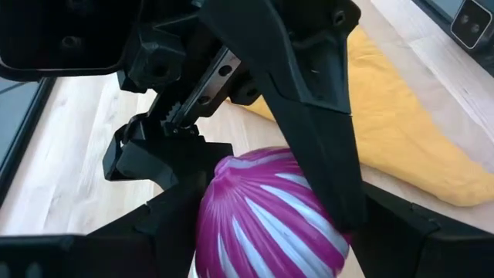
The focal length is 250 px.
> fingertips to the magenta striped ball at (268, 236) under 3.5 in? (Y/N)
Y
